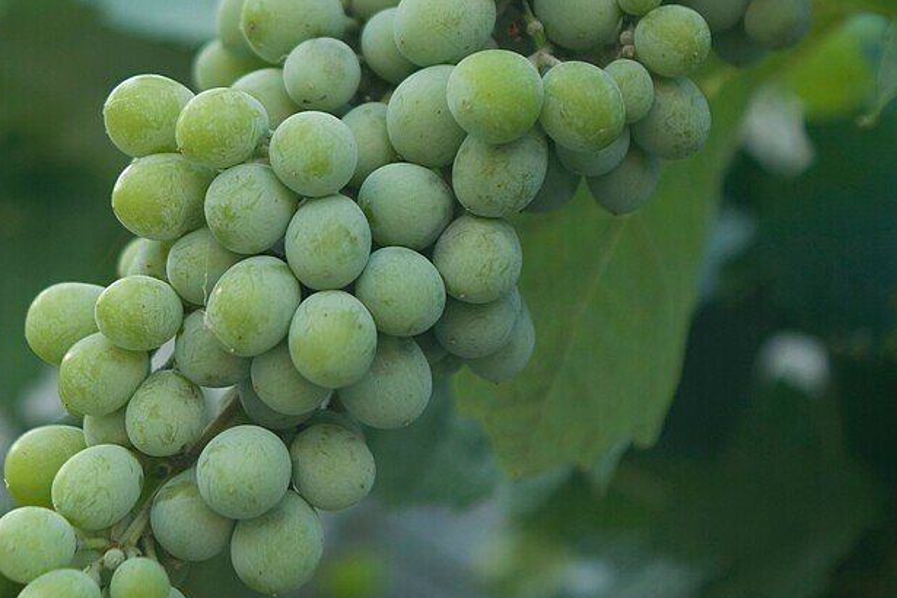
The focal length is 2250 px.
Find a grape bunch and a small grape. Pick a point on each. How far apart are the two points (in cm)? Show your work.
Grape bunch: at (388, 117), depth ~ 34.8 cm
Small grape: at (331, 339), depth ~ 32.0 cm
Offset in the image plane ~ 3.3 cm
Depth offset = 34.8 - 32.0 = 2.8 cm
Straight-line distance = sqrt(offset in the image plane**2 + depth offset**2) = sqrt(3.3**2 + 2.8**2) = 4.3 cm
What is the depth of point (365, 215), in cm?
34.0
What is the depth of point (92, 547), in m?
0.33
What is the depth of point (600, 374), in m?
0.43
